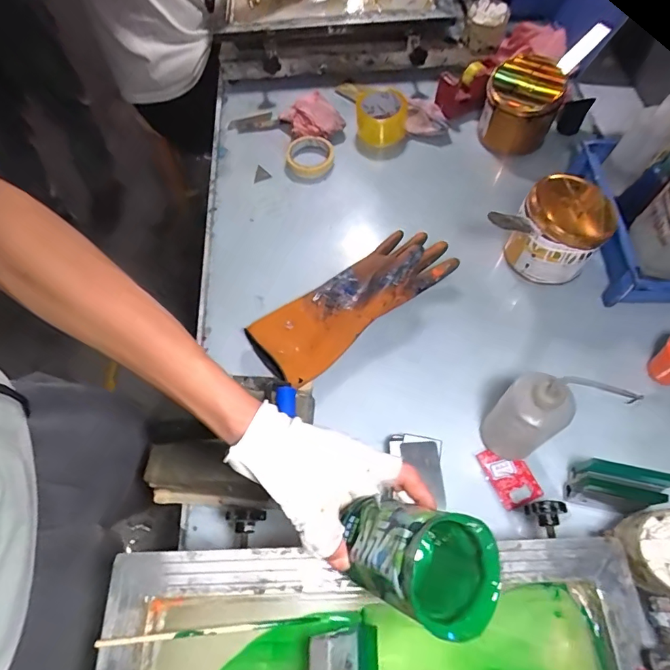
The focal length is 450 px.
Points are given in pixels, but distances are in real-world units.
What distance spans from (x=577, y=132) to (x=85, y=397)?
3.306 feet

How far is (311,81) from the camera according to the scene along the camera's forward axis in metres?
1.04

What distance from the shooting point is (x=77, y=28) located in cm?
145.6

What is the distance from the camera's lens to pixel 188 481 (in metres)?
0.58

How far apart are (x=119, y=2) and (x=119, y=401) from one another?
892 millimetres

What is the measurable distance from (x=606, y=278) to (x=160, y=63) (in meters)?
1.08

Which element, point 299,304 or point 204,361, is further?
point 299,304

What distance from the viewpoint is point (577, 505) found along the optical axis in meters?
0.60

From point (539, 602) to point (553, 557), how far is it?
0.05 meters

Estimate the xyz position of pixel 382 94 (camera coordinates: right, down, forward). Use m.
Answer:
(0.100, -0.500, 0.946)

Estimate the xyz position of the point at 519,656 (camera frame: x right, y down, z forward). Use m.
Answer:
(0.177, 0.308, 0.436)

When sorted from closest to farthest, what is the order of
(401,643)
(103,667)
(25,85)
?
(103,667)
(401,643)
(25,85)

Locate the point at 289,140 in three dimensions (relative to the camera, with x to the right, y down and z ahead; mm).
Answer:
(-95, -401, 940)

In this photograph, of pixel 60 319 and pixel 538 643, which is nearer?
pixel 60 319

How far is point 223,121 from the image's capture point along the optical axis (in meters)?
1.01

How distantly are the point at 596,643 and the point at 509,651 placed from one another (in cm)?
8.9

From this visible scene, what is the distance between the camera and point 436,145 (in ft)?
3.05

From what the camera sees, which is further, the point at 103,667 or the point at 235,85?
the point at 235,85

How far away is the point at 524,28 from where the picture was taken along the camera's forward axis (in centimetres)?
101.6

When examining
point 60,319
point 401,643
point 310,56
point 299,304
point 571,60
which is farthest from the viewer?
point 310,56

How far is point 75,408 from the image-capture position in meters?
0.58

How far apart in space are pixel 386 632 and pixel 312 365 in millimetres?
349

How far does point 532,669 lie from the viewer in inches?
17.02
